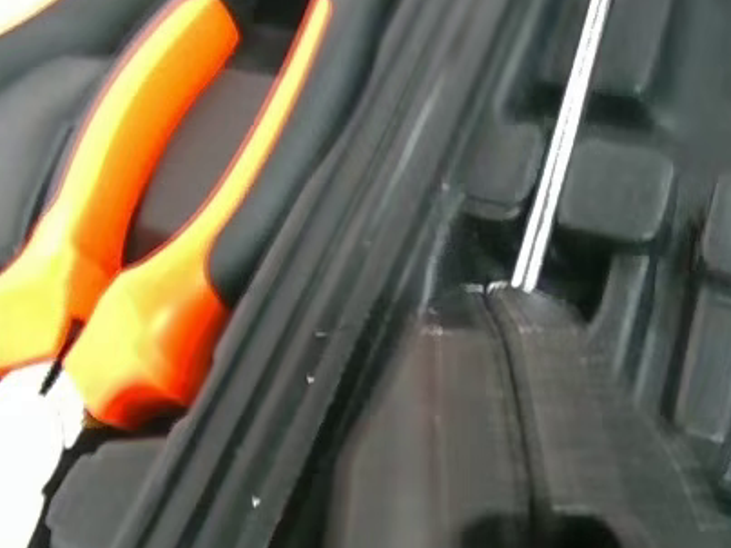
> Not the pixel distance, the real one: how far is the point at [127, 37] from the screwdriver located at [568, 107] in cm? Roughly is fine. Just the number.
9
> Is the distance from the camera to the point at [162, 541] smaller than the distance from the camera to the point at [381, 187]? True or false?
true
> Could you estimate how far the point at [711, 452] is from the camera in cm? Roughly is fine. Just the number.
10
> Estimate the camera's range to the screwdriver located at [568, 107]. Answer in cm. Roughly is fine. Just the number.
13
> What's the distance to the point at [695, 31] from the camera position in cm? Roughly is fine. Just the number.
14
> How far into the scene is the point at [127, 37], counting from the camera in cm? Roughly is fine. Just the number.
16
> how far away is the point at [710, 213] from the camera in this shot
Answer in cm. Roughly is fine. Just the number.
11
